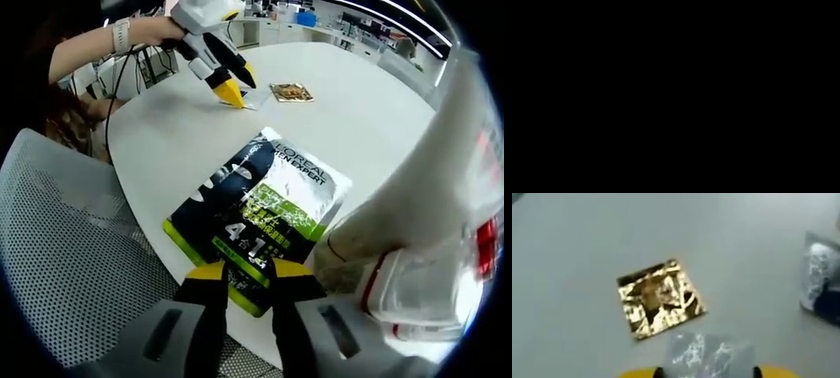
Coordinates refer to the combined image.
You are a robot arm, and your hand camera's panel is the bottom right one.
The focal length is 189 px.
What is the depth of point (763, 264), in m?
0.174
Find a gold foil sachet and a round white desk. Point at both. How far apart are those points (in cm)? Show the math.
Gold foil sachet: pixel (659, 298), depth: about 15.6 cm
Round white desk: pixel (576, 247), depth: about 20.0 cm
Difference in the image plane: about 13.8 cm
Depth difference = 20.0 - 15.6 = 4.4 cm
Distance = sqrt(difference in the image plane^2 + depth difference^2) = sqrt(13.8^2 + 4.4^2) = 14.5 cm
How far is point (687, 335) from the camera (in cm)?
13.7
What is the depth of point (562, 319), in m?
0.144
